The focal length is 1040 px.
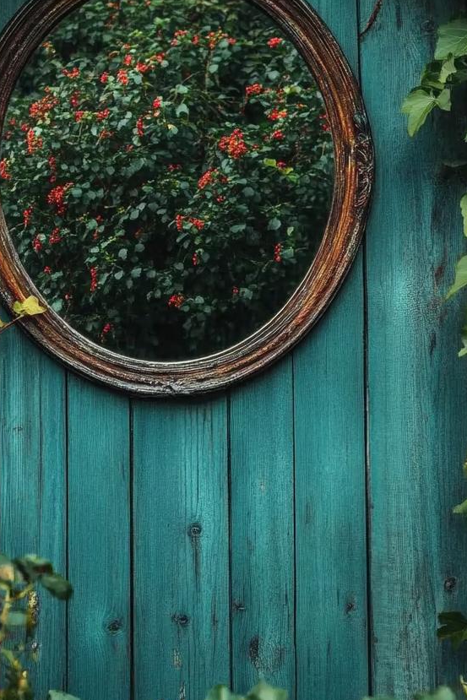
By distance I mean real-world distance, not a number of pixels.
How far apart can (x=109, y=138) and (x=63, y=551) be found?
88cm

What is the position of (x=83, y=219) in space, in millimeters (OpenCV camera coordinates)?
(-317, -274, 2168)

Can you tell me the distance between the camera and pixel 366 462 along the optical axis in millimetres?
2218

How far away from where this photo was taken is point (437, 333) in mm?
2212

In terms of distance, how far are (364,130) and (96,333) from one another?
0.70m

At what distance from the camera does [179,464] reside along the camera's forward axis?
221 centimetres

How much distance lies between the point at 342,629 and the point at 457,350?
0.63m

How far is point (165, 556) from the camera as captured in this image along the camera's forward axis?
2.22 metres

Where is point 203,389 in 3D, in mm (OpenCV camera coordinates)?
(-62, 81, 2164)

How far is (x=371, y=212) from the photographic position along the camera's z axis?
2198 millimetres

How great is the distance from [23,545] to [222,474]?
0.45 meters

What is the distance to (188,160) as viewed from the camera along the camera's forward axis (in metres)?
2.16

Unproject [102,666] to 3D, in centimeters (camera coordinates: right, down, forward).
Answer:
(-27, 66, 222)

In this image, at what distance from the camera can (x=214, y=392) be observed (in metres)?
2.18

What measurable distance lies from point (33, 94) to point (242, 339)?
685 mm

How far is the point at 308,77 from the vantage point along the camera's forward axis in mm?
2166

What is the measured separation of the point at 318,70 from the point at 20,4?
2.15 feet

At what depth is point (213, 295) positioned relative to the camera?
7.13 feet
